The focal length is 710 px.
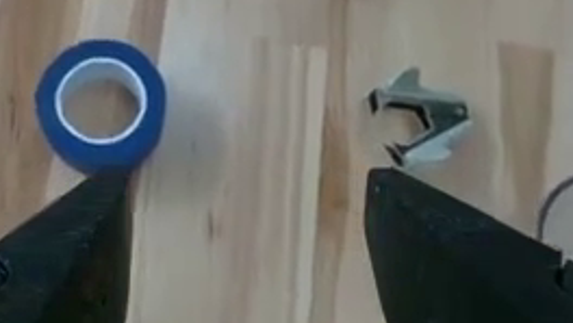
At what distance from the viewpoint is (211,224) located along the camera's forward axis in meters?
0.341

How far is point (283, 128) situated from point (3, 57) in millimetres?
147

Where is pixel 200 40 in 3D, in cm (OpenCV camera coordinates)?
(-4.5, -6.4, 36.3)

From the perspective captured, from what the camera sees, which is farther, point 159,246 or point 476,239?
point 159,246

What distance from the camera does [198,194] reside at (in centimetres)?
34.3

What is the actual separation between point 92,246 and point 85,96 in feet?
0.908

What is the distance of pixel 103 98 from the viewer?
0.343 meters

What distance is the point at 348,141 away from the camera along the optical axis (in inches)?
14.36

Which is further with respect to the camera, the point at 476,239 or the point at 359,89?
the point at 359,89

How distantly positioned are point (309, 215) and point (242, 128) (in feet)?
0.177

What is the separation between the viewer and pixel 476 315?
80 millimetres

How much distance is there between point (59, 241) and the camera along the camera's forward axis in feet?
0.249

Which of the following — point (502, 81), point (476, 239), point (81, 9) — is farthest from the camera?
point (502, 81)

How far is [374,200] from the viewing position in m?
0.108

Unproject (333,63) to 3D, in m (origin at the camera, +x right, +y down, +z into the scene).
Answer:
(0.023, -0.052, 0.374)

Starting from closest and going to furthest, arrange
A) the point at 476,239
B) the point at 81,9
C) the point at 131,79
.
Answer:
the point at 476,239, the point at 131,79, the point at 81,9

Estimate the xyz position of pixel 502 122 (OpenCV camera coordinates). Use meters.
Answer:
(0.111, -0.021, 0.384)

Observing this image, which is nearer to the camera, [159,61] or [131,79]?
[131,79]

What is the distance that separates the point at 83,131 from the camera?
337 mm

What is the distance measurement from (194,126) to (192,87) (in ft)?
0.069

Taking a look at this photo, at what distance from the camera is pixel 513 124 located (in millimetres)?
385

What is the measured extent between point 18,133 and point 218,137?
99 millimetres

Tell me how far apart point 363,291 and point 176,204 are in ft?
0.319
